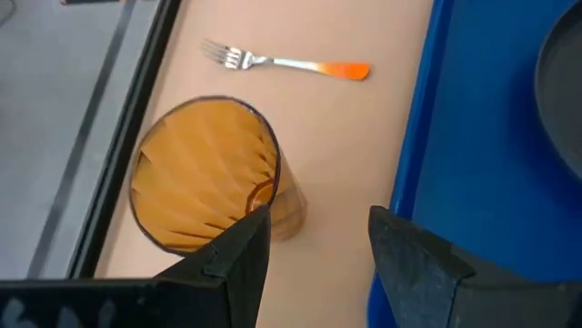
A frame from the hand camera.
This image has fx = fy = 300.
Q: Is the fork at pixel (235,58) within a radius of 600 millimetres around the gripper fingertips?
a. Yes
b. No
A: a.
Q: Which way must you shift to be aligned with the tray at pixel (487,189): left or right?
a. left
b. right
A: b.
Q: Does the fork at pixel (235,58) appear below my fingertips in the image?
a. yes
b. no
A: b.
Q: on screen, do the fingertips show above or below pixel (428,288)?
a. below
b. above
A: b.
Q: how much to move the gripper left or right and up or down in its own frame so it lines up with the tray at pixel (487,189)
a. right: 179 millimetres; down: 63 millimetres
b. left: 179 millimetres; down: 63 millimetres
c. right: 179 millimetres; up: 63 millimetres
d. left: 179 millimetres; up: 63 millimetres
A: a.
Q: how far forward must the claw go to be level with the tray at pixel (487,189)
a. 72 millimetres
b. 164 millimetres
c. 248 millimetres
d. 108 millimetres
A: b.
